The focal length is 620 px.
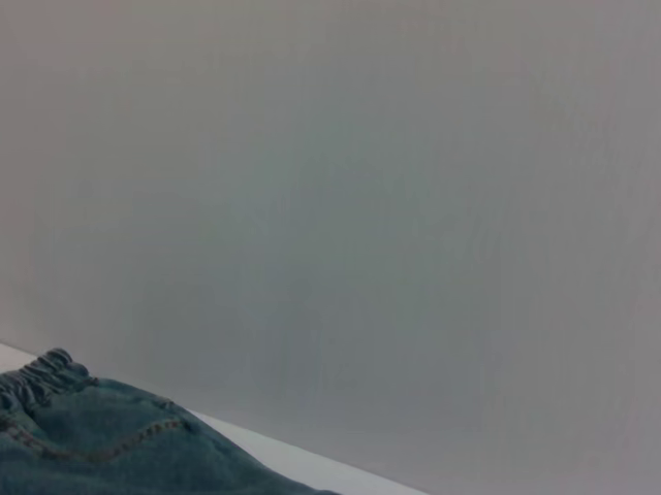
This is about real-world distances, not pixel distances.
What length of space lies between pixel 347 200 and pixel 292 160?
43mm

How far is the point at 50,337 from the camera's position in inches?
19.97

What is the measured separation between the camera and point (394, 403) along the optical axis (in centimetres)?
42.6

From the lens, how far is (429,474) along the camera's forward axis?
1.430ft

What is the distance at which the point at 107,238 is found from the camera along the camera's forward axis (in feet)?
1.498

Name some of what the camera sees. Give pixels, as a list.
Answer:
- shorts (93,442)

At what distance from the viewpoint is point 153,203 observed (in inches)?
17.09

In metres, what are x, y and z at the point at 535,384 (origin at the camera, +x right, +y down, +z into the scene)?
(0.122, 0.083, 0.388)

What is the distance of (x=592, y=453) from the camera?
15.40 inches

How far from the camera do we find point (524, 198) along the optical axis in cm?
35.4

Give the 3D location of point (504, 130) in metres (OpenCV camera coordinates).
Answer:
(0.092, -0.066, 0.346)

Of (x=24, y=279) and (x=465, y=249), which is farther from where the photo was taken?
(x=24, y=279)

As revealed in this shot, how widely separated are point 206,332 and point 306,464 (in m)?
0.118

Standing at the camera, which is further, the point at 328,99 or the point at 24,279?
the point at 24,279

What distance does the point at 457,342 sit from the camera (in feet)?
1.299

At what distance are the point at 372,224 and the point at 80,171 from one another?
215mm

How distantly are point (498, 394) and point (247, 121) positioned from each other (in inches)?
9.23
